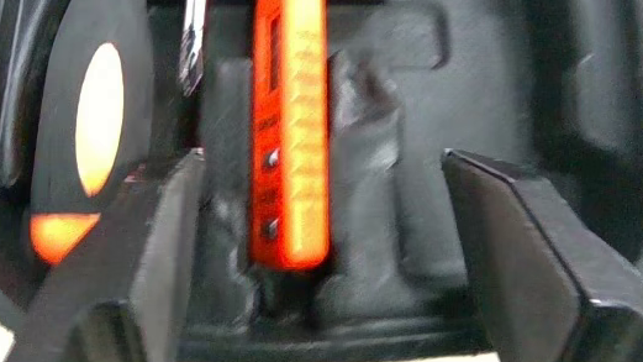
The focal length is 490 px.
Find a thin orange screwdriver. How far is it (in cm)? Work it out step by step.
Pixel: (293, 64)
Endpoints: (253, 56), (327, 56)
Size in the image = 327 - 253 = 74 px
Real size ~ 1.7 cm
Distance from the camera = focal length * real size / size in the image = 490 * 1.7 / 74 = 11.3 cm
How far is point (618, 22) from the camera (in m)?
0.117
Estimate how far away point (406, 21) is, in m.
0.127
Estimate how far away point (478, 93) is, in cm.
12.2
